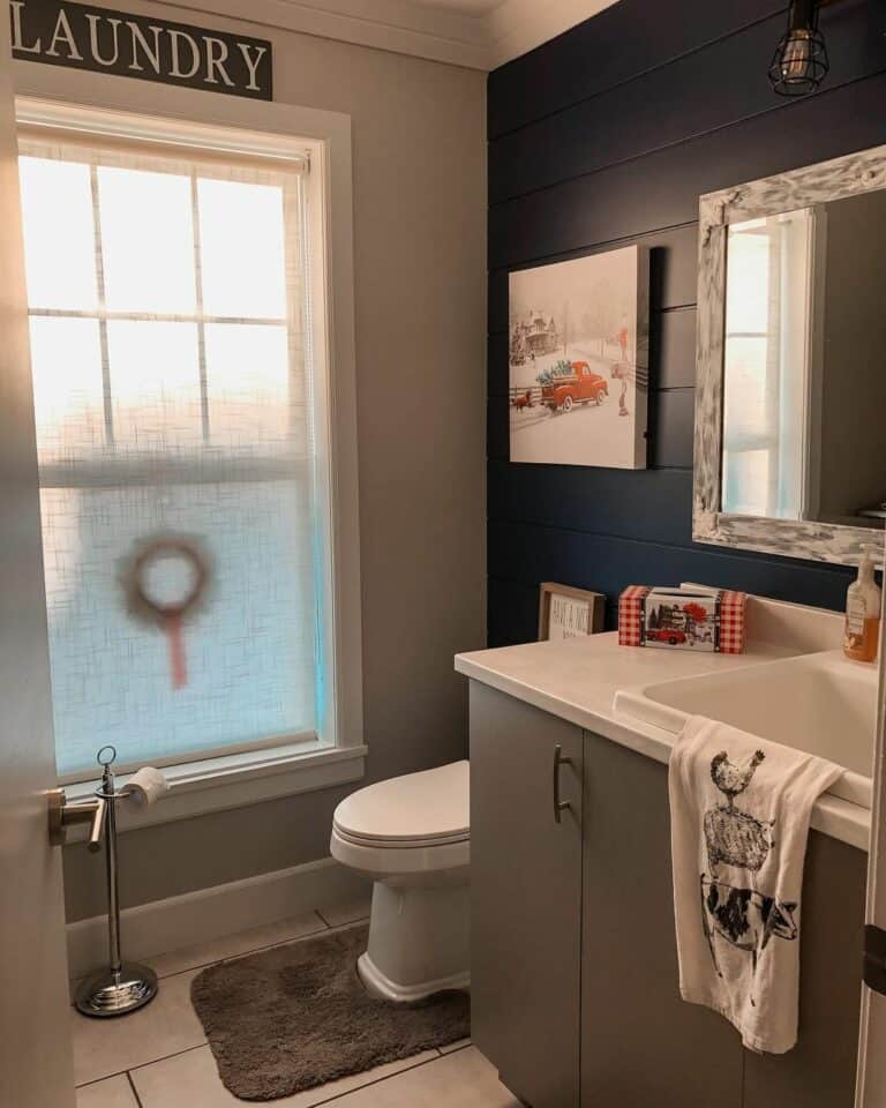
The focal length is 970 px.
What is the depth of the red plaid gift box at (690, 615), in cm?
203.1
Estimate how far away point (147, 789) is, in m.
2.33
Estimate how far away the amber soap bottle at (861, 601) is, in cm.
172.9
